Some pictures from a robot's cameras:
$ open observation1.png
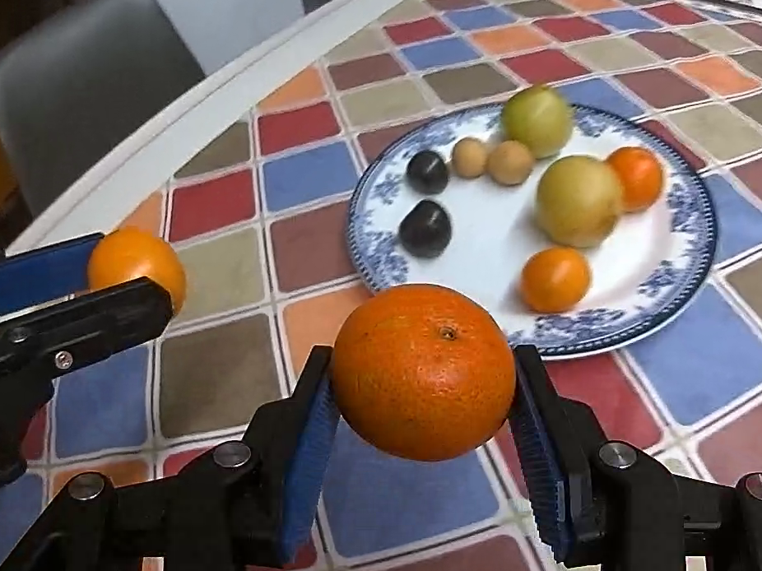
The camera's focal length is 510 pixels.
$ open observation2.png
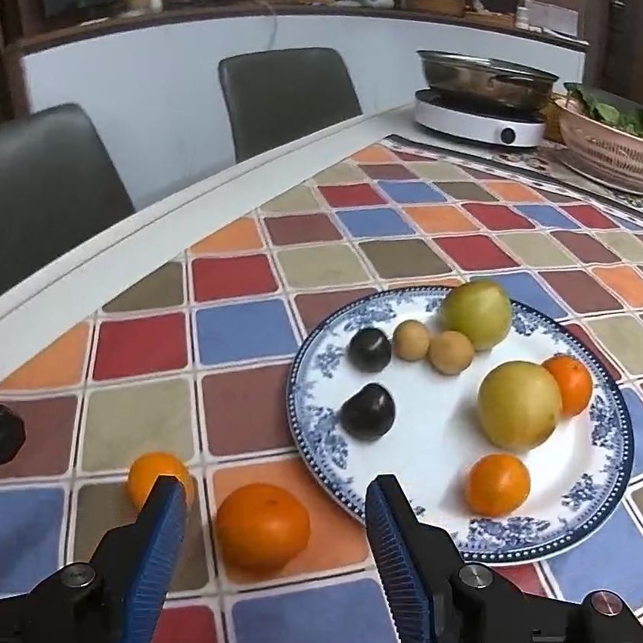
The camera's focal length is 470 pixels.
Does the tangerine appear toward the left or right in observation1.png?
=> right
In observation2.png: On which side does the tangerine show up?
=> right
